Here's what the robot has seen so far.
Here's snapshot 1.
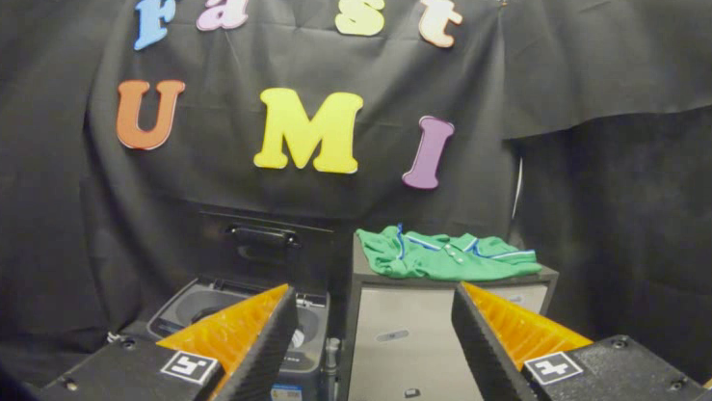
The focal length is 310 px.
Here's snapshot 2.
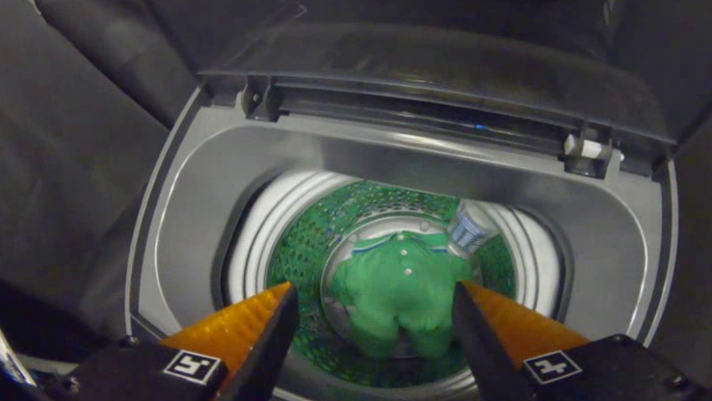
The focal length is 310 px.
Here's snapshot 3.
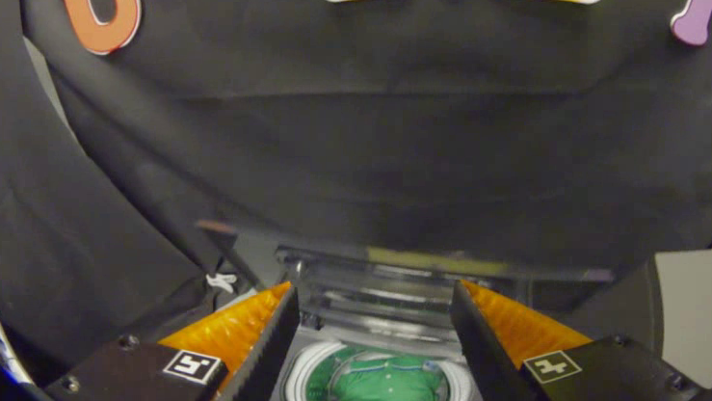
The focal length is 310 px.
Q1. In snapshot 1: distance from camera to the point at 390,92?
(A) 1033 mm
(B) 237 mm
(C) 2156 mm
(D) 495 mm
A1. (A)

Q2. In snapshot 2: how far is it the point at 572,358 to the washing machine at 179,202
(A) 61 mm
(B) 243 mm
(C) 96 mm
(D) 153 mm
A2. (B)

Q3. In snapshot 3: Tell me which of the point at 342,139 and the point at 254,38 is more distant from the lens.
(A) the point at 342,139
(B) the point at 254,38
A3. (A)

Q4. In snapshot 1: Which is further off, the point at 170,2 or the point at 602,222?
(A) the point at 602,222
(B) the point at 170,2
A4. (B)

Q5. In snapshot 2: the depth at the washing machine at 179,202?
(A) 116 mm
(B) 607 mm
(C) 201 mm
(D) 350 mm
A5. (C)

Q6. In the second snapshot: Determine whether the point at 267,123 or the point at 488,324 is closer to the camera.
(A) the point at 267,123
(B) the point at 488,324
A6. (B)

